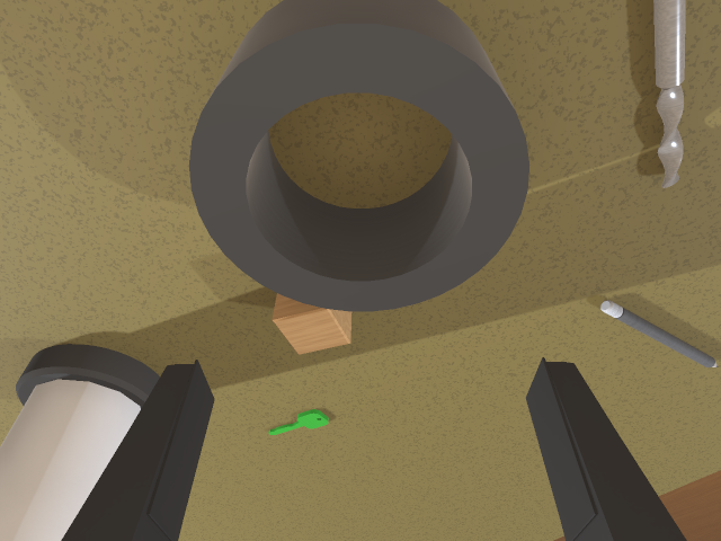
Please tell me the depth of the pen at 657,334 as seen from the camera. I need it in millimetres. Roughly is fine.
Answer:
271
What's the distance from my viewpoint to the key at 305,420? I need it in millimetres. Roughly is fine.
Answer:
353
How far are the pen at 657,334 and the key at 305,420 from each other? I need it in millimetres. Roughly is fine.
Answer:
240
